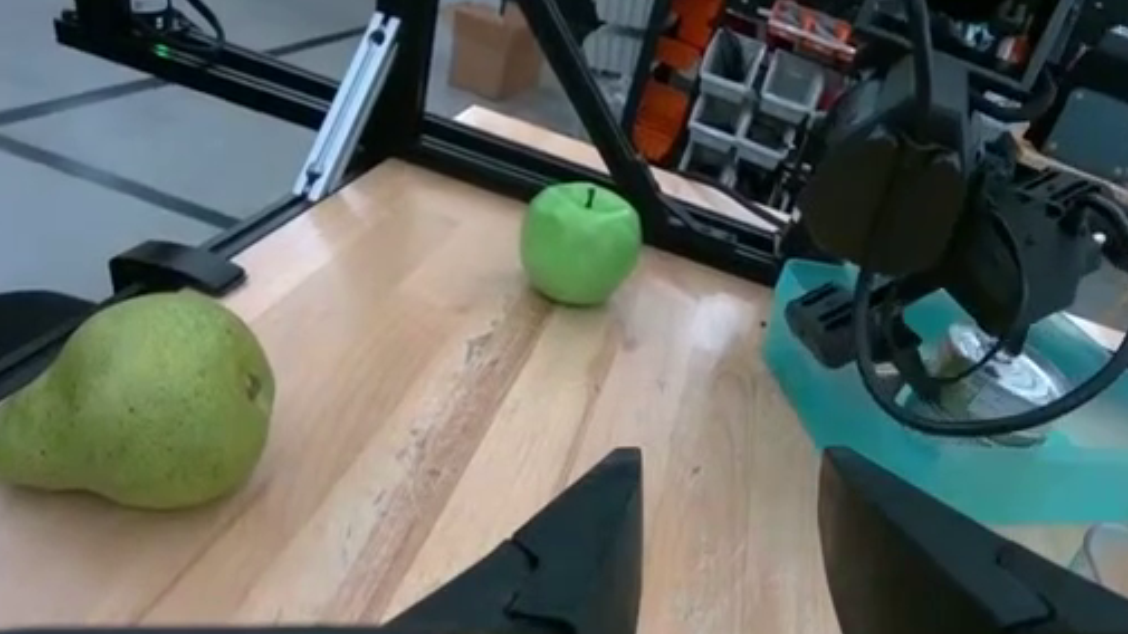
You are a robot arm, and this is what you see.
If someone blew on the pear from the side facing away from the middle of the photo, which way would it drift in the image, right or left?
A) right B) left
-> A
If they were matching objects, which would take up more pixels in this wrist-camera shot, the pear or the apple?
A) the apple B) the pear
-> B
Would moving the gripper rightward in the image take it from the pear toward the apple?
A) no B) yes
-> B
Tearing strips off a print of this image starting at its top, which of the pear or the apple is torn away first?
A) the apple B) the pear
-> A
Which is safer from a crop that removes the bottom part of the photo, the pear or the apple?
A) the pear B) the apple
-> B
